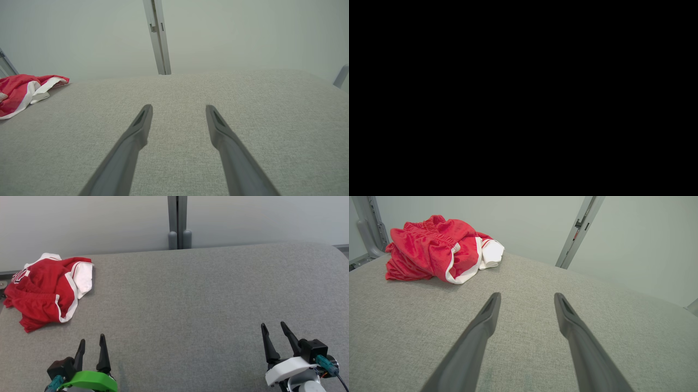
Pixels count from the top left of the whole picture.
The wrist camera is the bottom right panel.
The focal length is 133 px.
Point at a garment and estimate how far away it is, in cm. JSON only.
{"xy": [439, 249], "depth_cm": 21.4}
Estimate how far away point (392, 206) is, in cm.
61.4
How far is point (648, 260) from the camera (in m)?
0.695
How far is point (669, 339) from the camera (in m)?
0.286
